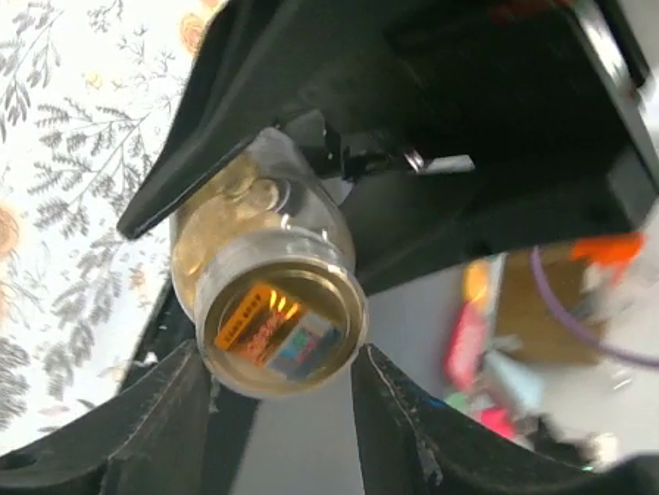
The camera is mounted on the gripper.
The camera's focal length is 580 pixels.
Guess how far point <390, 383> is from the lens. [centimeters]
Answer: 10.8 centimeters.
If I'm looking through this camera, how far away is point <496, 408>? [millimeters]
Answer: 893 millimeters.
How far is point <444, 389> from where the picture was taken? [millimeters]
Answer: 757 millimeters.
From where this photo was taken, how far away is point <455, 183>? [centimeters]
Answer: 17.5 centimeters.
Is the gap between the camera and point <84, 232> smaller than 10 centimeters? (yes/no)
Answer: No.
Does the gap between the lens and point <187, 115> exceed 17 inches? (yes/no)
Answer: No.
